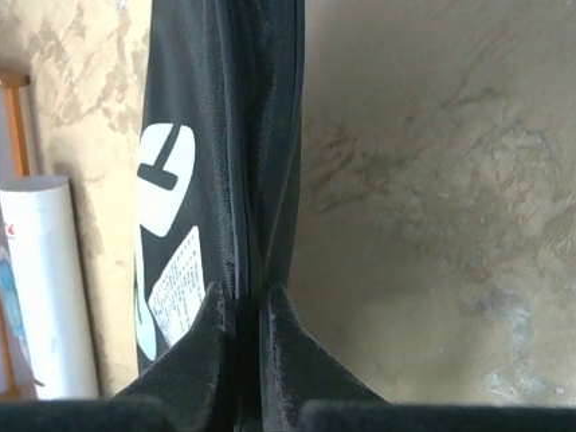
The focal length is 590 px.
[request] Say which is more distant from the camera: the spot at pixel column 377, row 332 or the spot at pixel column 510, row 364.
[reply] In terms of distance to the camera, between the spot at pixel column 377, row 332 and the spot at pixel column 510, row 364 the larger belongs to the spot at pixel column 377, row 332.
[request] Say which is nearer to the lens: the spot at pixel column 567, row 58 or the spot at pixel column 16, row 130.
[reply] In this photo, of the spot at pixel column 567, row 58 and the spot at pixel column 16, row 130, the one closer to the camera is the spot at pixel column 567, row 58.
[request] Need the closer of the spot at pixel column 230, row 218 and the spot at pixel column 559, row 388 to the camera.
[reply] Of the spot at pixel column 230, row 218 and the spot at pixel column 559, row 388, the one in front from the camera's view is the spot at pixel column 230, row 218.
